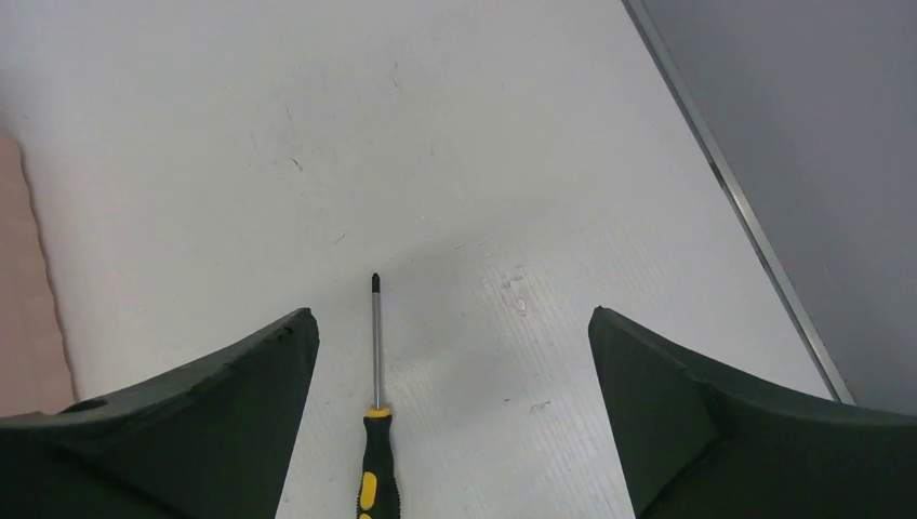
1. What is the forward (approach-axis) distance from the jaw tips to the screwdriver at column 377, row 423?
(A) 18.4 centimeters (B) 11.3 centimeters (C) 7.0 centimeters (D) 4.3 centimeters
(D) 4.3 centimeters
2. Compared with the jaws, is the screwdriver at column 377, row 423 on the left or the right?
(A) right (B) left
(B) left
